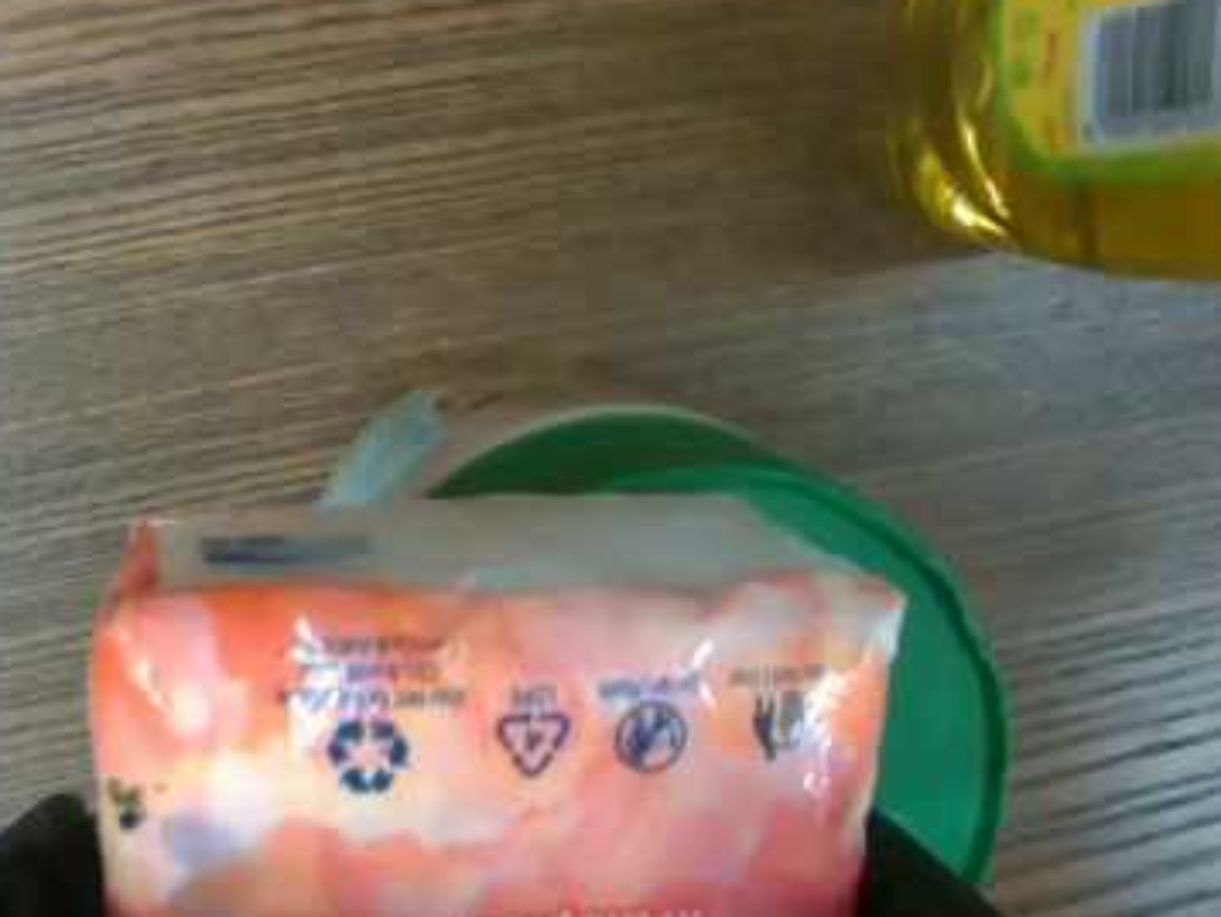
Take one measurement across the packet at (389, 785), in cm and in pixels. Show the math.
Actual size ≈ 4.9 cm
Edges: (104, 785), (870, 785)
Size in pixels = 870 - 104 = 766 px
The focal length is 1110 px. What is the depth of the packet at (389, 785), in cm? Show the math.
Distance = focal length * actual size / size in pixels = 1110 * 4.9 / 766 = 7.1 cm
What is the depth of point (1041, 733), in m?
0.21
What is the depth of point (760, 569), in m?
0.07
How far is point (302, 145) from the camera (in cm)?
16.8
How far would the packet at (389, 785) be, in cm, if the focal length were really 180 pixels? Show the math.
Distance = focal length * actual size / size in pixels = 180 * 4.9 / 766 = 1.2 cm
